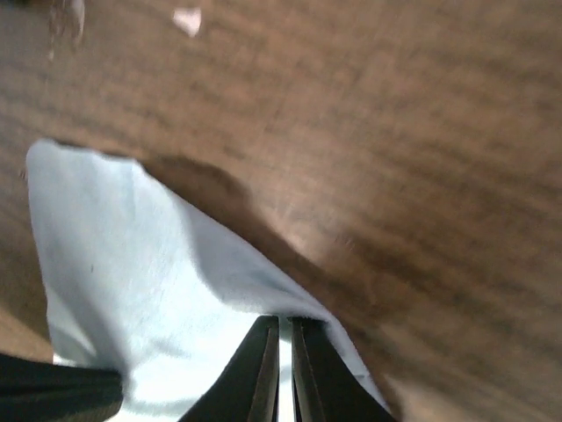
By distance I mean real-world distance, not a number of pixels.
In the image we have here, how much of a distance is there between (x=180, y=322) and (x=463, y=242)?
88 millimetres

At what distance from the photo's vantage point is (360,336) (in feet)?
0.299

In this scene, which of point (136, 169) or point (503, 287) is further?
point (136, 169)

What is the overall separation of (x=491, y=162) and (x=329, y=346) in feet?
0.165

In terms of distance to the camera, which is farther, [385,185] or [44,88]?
[44,88]

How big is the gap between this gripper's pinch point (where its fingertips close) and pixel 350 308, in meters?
0.020

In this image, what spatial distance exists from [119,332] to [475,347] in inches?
4.65

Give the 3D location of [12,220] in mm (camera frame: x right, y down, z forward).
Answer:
(-108, 4, 137)

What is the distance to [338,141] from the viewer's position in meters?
0.079

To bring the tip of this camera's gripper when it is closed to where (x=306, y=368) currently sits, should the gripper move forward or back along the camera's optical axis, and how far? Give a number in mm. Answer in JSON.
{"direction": "back", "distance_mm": 28}

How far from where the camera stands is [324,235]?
8.7 centimetres

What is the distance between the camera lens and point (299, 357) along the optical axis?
74 millimetres

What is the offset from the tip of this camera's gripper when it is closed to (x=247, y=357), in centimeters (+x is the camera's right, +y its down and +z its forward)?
(-0.8, -0.5, -2.7)

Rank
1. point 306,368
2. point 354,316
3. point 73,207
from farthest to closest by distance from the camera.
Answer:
1. point 73,207
2. point 354,316
3. point 306,368

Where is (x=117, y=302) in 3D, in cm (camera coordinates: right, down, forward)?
(-5.9, 3.4, 12.4)

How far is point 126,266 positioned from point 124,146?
4.1 centimetres

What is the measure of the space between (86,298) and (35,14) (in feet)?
0.318

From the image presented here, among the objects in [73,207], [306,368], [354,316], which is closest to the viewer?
[306,368]

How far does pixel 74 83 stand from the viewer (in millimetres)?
104

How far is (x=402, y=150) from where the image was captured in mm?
74

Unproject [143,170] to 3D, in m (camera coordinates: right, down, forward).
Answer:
(-0.041, -0.012, 0.103)

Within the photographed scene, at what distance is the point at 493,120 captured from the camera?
0.066 m

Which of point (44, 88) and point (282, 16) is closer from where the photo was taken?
point (282, 16)

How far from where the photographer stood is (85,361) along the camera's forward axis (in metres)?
0.144

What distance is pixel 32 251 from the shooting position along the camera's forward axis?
138 mm

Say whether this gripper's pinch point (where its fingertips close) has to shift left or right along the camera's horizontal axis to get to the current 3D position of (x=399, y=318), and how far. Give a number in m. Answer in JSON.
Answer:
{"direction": "right", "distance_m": 0.029}

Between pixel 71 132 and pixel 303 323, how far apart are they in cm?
9.5
